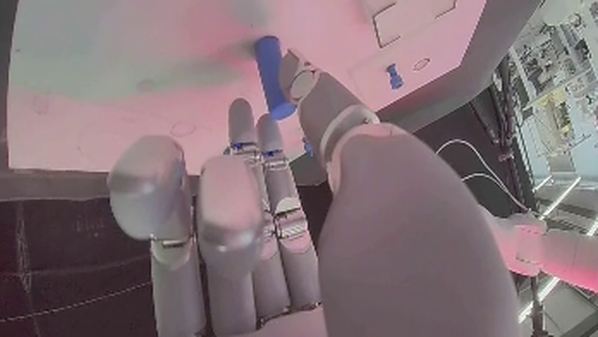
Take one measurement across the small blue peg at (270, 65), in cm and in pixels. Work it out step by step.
Actual size ≈ 5.0 cm
Endpoints: (264, 36), (283, 118)
Size in the image = √((283 − 264)² + (118 − 36)²) = 84 px
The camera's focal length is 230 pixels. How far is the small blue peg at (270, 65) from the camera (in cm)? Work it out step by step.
Depth = focal length × actual size ÷ size in the image = 230 × 5.0 ÷ 84 = 13.7 cm
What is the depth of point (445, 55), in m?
0.28
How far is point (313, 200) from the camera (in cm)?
92.5
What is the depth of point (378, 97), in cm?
31.5
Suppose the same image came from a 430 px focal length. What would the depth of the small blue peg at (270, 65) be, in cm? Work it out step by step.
Depth = focal length × actual size ÷ size in the image = 430 × 5.0 ÷ 84 = 25.6 cm
